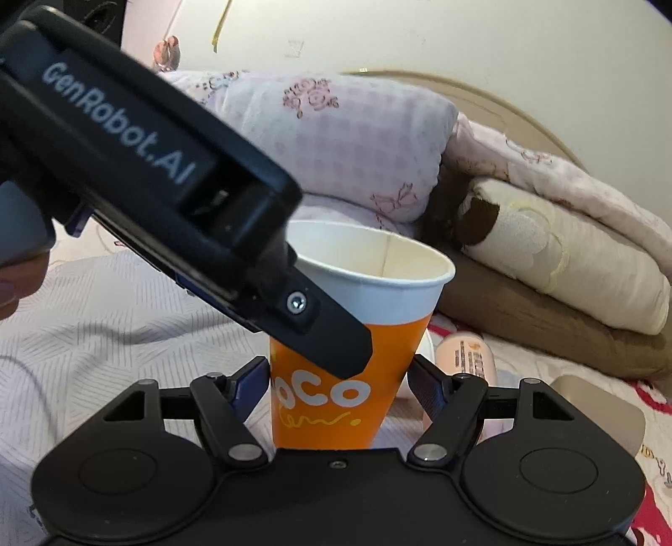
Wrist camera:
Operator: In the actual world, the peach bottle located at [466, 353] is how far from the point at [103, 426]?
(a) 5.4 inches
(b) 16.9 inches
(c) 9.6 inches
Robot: (c)
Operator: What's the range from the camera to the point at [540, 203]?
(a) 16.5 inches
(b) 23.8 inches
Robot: (a)
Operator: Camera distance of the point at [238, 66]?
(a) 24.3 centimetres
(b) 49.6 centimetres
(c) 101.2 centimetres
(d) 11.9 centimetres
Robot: (c)
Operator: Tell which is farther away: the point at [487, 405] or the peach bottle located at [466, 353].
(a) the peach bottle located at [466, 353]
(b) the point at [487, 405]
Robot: (a)
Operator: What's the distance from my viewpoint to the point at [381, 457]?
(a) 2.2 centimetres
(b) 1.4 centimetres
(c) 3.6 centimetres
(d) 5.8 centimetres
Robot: (d)
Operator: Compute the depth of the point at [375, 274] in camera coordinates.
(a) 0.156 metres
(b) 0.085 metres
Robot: (a)
